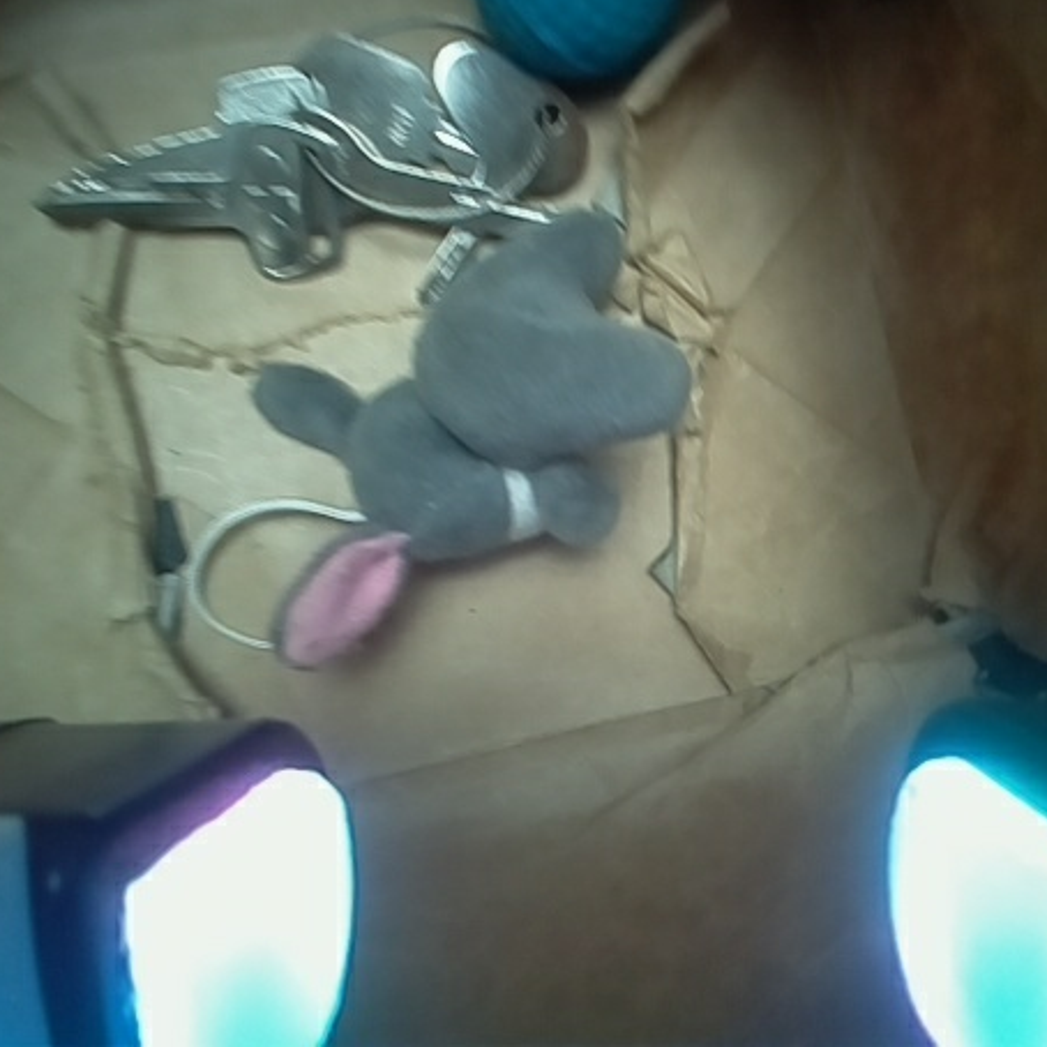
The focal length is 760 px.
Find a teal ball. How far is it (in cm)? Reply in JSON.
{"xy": [573, 1], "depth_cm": 13.5}
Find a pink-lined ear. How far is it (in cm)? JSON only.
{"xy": [342, 600], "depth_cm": 13.4}
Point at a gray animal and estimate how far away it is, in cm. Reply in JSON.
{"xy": [506, 416], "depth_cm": 12.8}
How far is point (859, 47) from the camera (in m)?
0.16
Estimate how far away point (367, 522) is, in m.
0.14
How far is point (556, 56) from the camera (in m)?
0.14
